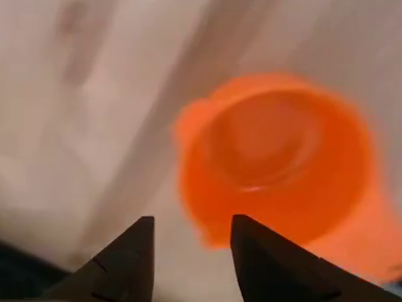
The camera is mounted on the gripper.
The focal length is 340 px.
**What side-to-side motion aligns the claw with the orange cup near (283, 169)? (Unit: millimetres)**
55mm to the right

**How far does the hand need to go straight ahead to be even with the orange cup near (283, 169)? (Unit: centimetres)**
7.5cm

